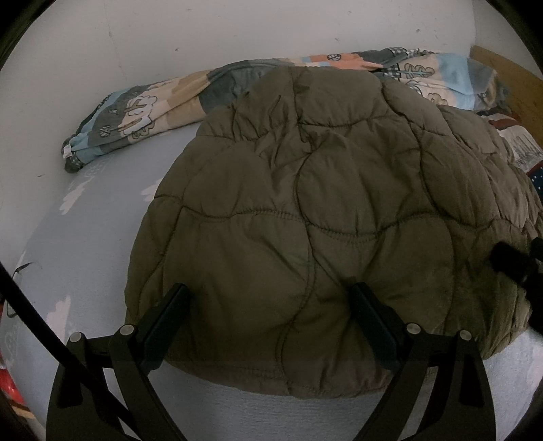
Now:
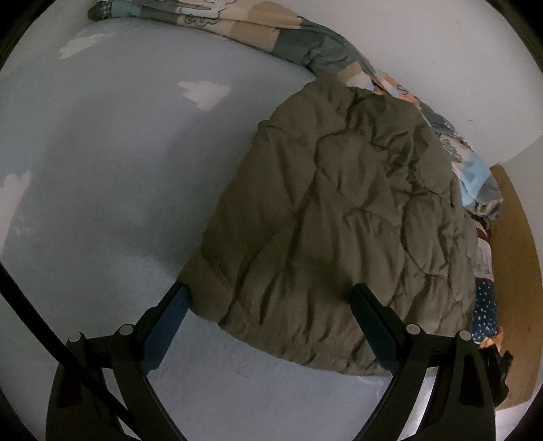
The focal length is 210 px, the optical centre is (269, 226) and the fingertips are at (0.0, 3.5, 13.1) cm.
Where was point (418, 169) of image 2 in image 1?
[310, 119]
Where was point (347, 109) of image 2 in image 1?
[230, 128]
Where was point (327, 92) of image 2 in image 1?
[209, 128]
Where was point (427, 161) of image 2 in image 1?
[317, 100]
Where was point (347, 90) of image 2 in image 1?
[226, 111]
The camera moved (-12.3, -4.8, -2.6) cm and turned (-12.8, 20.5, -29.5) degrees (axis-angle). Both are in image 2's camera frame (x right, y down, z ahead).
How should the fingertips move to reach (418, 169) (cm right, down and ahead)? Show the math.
In image 1: (310, 119)
Lens distortion: too large to triangulate
Estimated depth ~ 17.1 cm
Right of the camera ~ 15.4 cm
Down from the camera ~ -5.9 cm
Offset = (right, down, depth) - fingertips = (15.4, -5.9, 17.1) - (0.0, 3.5, 13.1) = (15.4, -9.4, 4.0) cm
Between the fingers? no
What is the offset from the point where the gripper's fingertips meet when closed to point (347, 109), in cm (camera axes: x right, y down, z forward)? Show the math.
In image 1: (230, 128)
Lens distortion: too large to triangulate
Estimated depth ~ 18.9 cm
Right of the camera ~ 8.4 cm
Down from the camera ~ -12.6 cm
Offset = (right, down, depth) - fingertips = (8.4, -12.6, 18.9) - (0.0, 3.5, 13.1) = (8.4, -16.1, 5.8) cm
Between the fingers? no
